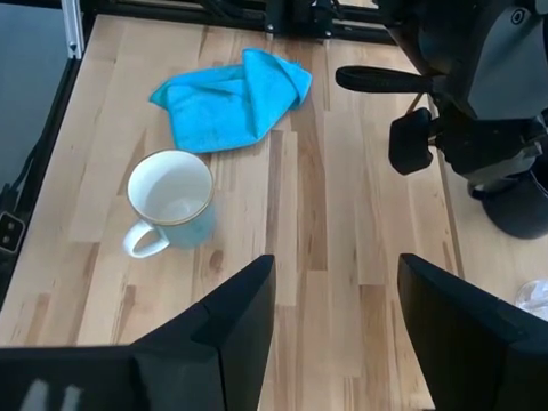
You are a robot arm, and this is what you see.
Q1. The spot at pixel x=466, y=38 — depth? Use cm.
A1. ~20 centimetres

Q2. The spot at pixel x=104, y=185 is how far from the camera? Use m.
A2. ~0.56 metres

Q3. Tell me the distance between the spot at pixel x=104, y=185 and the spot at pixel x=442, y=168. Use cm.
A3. ~47 centimetres

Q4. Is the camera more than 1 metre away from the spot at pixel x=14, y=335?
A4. no

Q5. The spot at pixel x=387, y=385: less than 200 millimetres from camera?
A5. no

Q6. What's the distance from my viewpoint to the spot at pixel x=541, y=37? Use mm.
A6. ~186 millimetres

